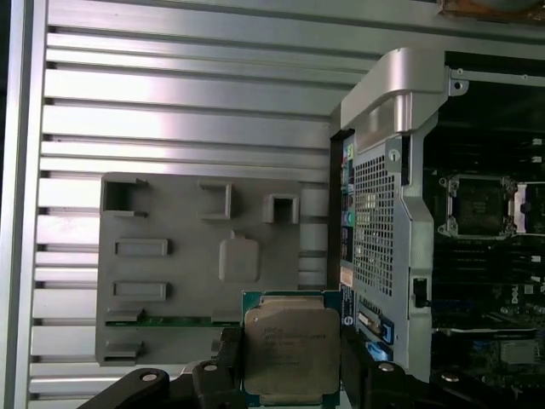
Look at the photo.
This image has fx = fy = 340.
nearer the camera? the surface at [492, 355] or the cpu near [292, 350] The cpu near [292, 350].
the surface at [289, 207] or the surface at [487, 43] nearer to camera The surface at [289, 207].
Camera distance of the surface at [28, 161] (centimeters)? 36.2 centimetres.
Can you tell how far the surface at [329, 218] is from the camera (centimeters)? 37.9 centimetres.
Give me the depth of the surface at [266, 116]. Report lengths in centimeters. 39.1 centimetres.
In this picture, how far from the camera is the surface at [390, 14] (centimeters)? 41.0 centimetres.
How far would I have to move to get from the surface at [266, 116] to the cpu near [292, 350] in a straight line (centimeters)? 29.6 centimetres.
